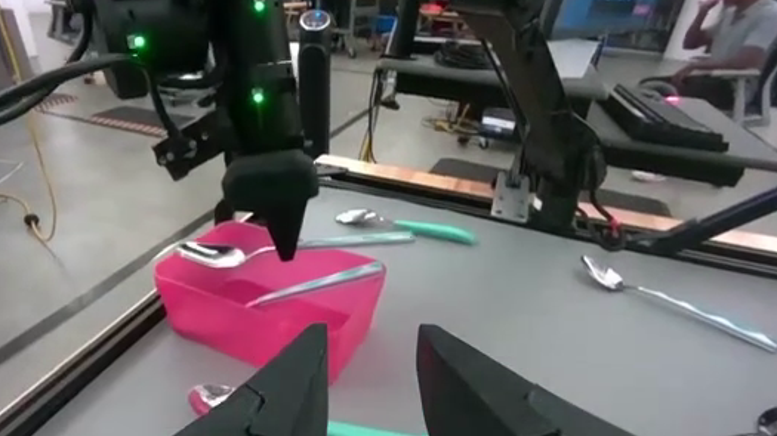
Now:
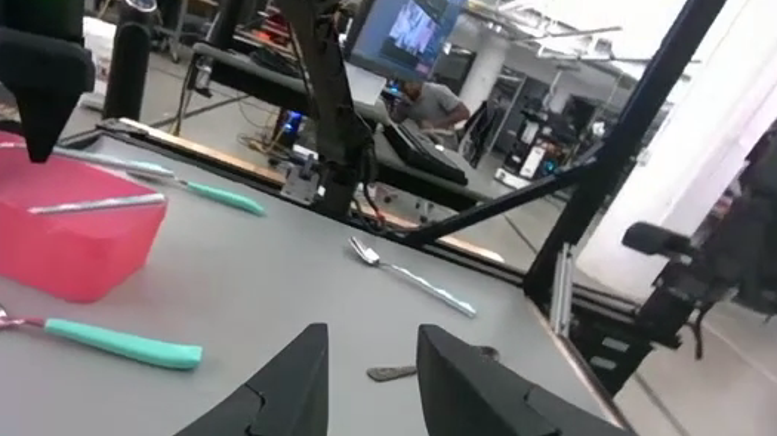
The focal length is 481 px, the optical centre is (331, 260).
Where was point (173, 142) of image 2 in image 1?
[373, 174]
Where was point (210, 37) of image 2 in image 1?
[391, 48]
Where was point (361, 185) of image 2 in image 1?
[587, 192]
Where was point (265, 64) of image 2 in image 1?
[451, 63]
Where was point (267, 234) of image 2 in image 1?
[484, 269]
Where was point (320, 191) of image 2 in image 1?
[536, 203]
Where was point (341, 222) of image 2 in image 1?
[565, 237]
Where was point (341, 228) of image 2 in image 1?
[567, 246]
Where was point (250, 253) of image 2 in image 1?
[471, 299]
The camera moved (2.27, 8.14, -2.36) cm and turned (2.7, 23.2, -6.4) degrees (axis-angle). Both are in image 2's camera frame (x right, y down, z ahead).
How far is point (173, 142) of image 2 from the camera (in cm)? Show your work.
In image 1: (373, 174)
Lens distortion: small
Without the rotation = (373, 174) rotated by (-2.7, -23.2, 6.4) degrees = (182, 188)
Shift in y = 188 - 142 = 46 px
Pixels from centre = 188 - 260 = -72 px
Depth = (focal length × move down - pixels from centre × move ahead) / shift = (481 × 8.14 - (-72) × (-2.36)) / 46 = (3915.34 - 169.92) / 46 = 3745.42 / 46 = 81.4 cm
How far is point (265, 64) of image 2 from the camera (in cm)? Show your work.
In image 1: (451, 63)
Lens distortion: small
Without the rotation = (451, 63) rotated by (-2.7, -23.2, 6.4) degrees = (272, 97)
Shift in y = 97 - 64 = 33 px
Pixels from centre = 97 - 260 = -163 px
Depth = (focal length × move down - pixels from centre × move ahead) / shift = (481 × 8.14 - (-163) × (-2.36)) / 33 = (3915.34 - 384.68) / 33 = 3530.66 / 33 = 107.0 cm
